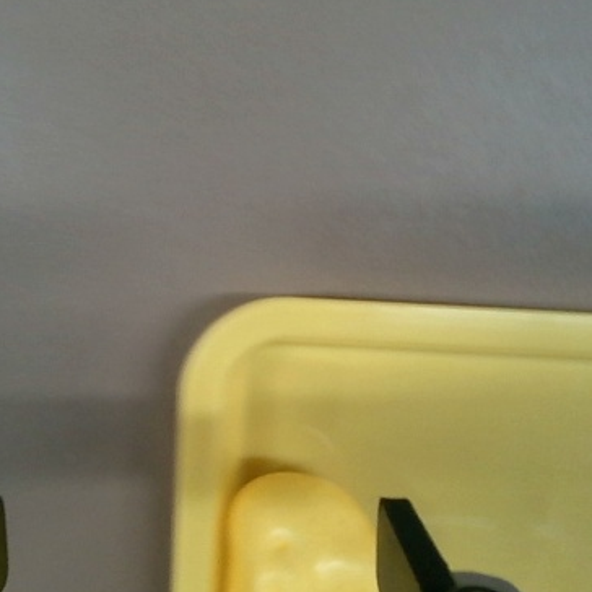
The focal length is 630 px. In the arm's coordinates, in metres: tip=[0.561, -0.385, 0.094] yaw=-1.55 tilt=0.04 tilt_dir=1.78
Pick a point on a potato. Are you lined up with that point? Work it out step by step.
Potato: pixel (295, 576)
Going straight down, the gripper lands at: (213, 443)
Error right in the image ~ 0.029 m
Error up in the image ~ -0.039 m
Image right, in the arm's axes = (cos(yaw), sin(yaw)) = (cos(-1.55), sin(-1.55)) = (0.021, -1.000)
Image up, in the arm's axes = (-sin(yaw), cos(yaw)) = (1.000, 0.021)
Move = error right * image right + error up * image up = 0.029 * (0.021, -1.000) + (-0.039) * (1.000, 0.021) = (-0.038, -0.030) m
Goal = tip + move = (0.561, -0.385) + (-0.038, -0.030) = (0.523, -0.415) m
Length of the move = sqrt((-0.038)**2 + (-0.030)**2) = 0.048 m
Lined up (within 0.02 m)? 0.048 >= 0.02, so no
